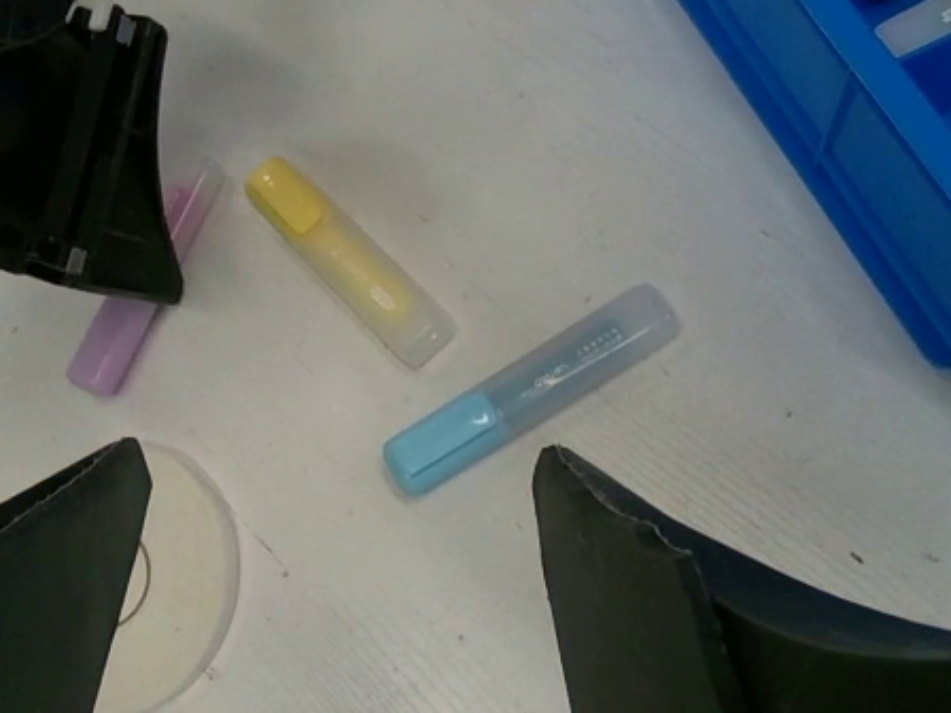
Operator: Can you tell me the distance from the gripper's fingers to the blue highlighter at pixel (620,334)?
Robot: 7.2 in.
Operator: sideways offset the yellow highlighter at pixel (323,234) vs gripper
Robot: 0.6 in left.
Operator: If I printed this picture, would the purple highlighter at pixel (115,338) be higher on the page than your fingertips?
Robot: Yes.
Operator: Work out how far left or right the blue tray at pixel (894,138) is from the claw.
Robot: 6.0 in right.
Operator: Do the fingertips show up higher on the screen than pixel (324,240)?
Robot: No.
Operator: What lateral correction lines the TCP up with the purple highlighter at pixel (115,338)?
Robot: 4.3 in left.
